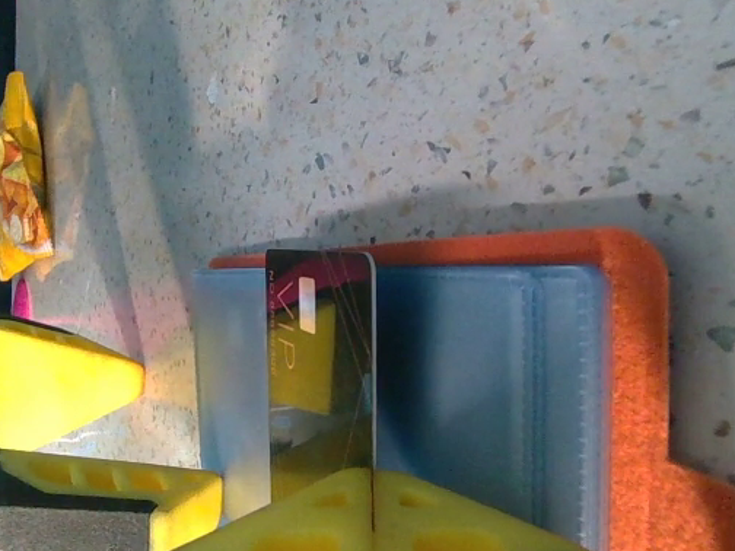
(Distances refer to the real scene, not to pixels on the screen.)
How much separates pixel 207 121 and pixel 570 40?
0.451 ft

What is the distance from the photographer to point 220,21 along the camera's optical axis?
0.615ft

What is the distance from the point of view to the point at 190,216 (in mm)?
206

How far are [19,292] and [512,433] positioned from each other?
20.81 inches

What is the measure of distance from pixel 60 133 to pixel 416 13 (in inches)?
13.53

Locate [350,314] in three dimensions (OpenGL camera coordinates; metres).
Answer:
(-0.003, -0.007, -0.096)

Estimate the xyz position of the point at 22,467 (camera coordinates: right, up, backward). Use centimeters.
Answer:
(-7.9, -4.4, -12.8)

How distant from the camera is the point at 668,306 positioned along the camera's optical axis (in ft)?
0.253

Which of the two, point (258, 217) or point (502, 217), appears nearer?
point (502, 217)

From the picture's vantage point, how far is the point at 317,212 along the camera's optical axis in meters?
0.143

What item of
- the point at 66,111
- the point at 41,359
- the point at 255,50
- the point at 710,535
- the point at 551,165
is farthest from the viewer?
the point at 66,111

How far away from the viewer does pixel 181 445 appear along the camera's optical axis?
0.211 meters

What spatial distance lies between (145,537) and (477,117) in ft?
0.383

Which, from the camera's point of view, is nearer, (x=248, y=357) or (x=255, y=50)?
(x=248, y=357)

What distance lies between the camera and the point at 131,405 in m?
0.259

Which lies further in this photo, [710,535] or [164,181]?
[164,181]

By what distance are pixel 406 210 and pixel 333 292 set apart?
0.028 meters

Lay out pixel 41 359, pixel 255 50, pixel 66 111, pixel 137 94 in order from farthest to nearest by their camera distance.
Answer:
pixel 66 111 → pixel 137 94 → pixel 41 359 → pixel 255 50

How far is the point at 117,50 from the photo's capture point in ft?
0.915

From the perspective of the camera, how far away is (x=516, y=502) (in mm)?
80

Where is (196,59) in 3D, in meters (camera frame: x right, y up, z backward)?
(-0.061, 0.077, -0.204)

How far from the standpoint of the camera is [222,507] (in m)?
0.164

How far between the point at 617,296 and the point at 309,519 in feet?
0.161
